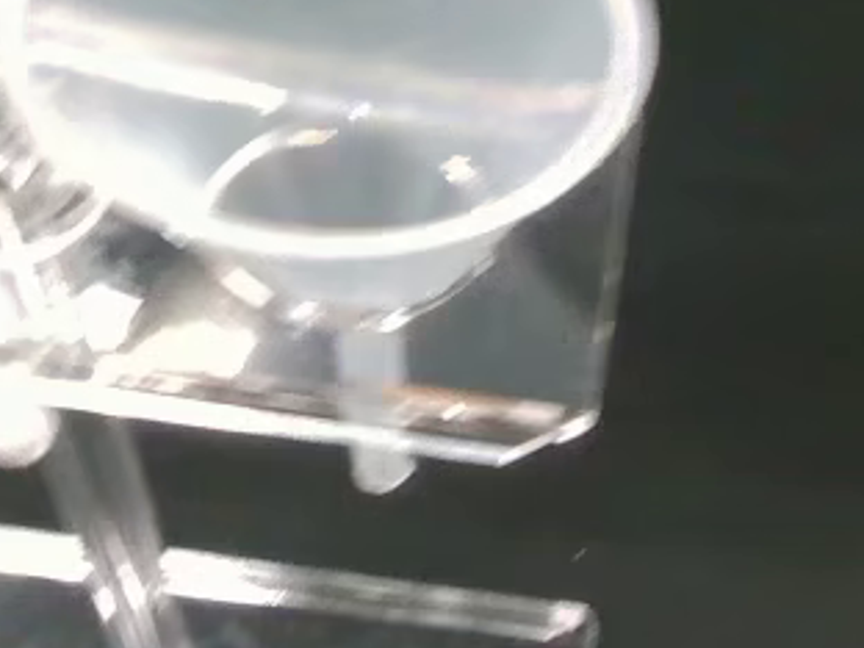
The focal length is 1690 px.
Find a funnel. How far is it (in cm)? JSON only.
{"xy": [330, 92], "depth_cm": 26.4}
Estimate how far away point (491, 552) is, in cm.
45.2
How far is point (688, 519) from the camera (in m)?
0.46
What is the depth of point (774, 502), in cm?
47.0
